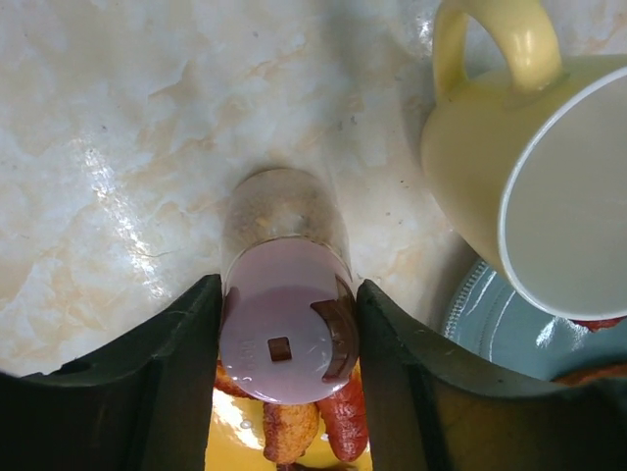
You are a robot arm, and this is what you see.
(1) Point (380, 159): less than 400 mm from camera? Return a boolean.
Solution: True
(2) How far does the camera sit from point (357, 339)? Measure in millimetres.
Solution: 128
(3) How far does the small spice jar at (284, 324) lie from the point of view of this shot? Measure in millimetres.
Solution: 123
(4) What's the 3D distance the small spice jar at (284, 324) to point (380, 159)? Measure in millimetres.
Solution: 126
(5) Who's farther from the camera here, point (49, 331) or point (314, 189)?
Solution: point (49, 331)
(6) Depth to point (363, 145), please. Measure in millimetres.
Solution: 218
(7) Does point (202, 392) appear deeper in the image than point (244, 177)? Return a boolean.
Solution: False
